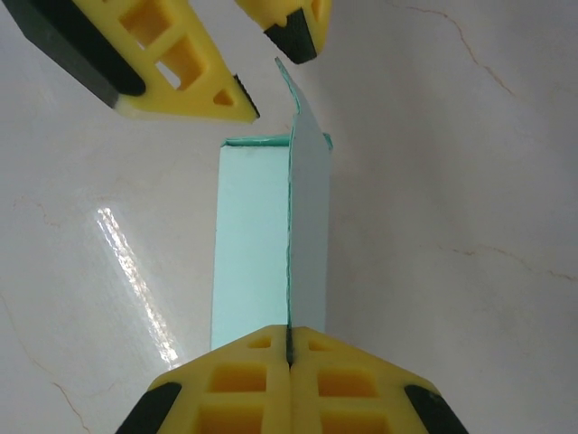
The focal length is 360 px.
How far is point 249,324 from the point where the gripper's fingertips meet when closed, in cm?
3.8

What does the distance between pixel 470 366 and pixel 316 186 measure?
181 mm

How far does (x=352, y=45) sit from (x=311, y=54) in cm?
14.0

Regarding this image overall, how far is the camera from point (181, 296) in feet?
0.77

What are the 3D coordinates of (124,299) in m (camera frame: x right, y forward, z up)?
(-0.109, 0.236, -0.055)

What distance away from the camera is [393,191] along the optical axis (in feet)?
0.76

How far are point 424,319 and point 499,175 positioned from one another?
105 mm

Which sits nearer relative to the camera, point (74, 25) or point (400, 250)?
point (74, 25)

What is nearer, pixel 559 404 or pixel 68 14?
pixel 68 14

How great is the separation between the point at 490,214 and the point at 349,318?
11.3cm

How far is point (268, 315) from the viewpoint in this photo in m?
0.13

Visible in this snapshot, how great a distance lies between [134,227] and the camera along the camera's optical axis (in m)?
0.24

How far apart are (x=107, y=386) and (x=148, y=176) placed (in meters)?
0.14

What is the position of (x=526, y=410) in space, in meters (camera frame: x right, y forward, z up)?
(0.151, 0.222, -0.122)

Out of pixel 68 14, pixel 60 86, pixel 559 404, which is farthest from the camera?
pixel 60 86

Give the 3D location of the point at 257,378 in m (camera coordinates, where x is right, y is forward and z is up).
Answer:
(-0.006, 0.071, -0.032)

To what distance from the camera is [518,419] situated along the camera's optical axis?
0.22 metres

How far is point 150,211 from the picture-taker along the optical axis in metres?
0.24

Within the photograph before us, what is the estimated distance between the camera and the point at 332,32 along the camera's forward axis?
0.777 feet

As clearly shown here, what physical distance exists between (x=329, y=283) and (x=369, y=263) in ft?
0.10

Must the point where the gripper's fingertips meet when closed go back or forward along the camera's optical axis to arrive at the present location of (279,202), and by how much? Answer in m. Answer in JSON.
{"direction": "forward", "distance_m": 0.033}

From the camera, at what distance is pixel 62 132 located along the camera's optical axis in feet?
0.79

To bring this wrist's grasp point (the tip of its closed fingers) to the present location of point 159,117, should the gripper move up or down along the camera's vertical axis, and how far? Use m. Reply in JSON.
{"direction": "up", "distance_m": 0.059}

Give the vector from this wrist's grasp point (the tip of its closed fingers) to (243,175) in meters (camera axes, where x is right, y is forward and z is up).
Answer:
(-0.017, 0.036, 0.049)

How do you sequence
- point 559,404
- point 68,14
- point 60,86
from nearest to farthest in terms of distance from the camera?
1. point 68,14
2. point 559,404
3. point 60,86

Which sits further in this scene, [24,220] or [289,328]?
[24,220]

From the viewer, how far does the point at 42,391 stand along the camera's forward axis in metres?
0.24
